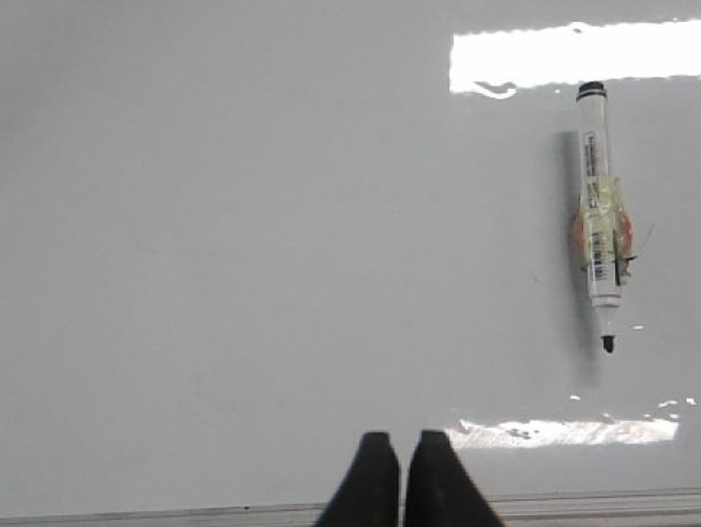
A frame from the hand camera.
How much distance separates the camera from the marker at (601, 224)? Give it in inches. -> 13.5 inches
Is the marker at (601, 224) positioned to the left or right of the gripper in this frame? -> right
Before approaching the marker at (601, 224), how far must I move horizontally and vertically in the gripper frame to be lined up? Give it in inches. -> right 3.9 inches and down 1.0 inches
